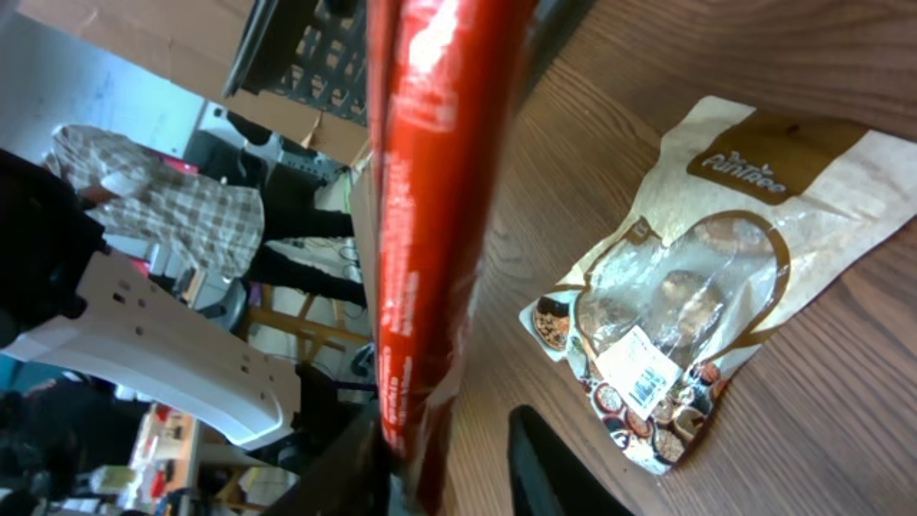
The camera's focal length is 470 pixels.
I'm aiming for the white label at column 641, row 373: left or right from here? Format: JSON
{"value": "right"}
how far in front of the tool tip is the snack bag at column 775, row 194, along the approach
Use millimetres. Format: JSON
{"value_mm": 179}
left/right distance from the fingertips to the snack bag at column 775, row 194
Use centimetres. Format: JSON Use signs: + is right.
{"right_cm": 17.9}
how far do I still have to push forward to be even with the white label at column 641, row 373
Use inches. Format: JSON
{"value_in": 6.2}
